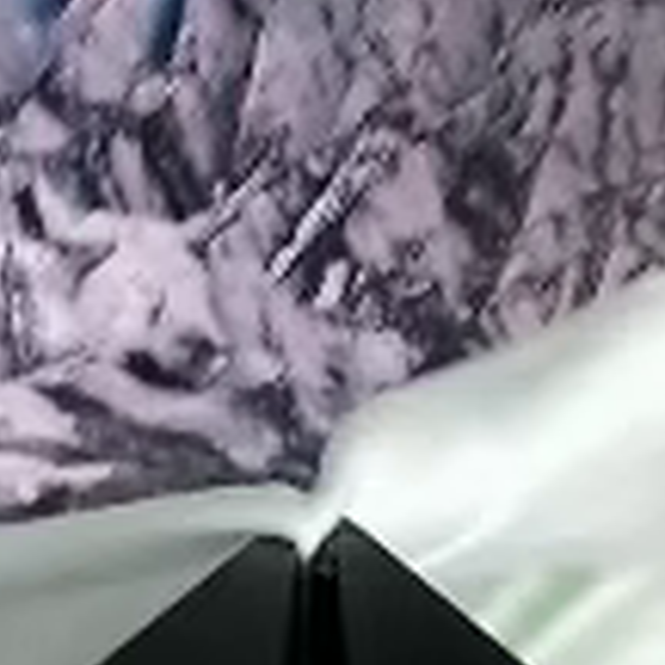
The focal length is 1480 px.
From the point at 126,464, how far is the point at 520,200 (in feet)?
0.804

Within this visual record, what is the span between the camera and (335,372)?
562 mm

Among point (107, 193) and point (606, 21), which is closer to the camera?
point (107, 193)

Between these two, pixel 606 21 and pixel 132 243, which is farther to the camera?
pixel 606 21

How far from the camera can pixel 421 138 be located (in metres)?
0.624

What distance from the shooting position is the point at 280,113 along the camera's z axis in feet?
1.893

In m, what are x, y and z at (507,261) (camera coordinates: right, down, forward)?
(0.076, -0.031, 0.641)

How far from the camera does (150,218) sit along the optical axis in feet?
1.721

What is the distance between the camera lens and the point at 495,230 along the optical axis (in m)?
0.640

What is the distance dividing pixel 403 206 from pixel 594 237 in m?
0.118

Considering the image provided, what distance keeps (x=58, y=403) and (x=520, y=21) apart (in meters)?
0.316

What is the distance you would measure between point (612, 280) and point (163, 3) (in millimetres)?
253

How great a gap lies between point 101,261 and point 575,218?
0.841ft

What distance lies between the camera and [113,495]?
48.7 centimetres

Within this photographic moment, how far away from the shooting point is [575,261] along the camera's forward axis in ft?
2.199

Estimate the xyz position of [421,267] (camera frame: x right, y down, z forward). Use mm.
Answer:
(36, -26, 605)

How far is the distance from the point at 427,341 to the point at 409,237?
1.74 inches

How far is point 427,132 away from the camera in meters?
0.627

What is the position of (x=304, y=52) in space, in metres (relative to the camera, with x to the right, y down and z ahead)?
(-0.011, -0.113, 0.594)

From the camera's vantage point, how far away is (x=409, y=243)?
0.604m
